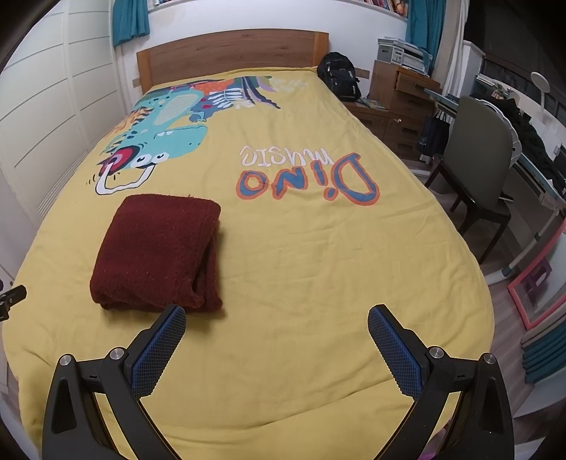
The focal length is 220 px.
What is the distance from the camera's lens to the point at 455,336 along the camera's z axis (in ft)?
0.881

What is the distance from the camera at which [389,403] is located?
0.720 feet

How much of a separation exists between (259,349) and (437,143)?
1.853 m

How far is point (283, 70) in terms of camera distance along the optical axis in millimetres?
1252

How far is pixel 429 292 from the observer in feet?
1.081

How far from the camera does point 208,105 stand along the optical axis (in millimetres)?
960

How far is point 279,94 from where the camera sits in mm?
1051

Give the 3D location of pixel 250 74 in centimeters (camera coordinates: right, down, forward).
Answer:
(-19.7, -116.8, 118.8)

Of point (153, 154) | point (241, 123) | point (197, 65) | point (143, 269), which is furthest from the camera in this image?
point (197, 65)

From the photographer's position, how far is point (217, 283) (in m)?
0.345

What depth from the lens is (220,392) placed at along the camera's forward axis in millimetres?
237

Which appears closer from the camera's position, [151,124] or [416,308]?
[416,308]

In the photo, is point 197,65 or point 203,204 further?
point 197,65

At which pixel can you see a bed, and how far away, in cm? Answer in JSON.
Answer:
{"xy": [318, 265], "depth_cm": 36.9}

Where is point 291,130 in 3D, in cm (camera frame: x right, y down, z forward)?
(4.6, -41.3, 73.3)

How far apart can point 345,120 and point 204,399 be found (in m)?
1.083

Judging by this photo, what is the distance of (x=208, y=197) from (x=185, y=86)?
1294 millimetres

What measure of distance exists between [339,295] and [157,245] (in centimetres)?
30.1
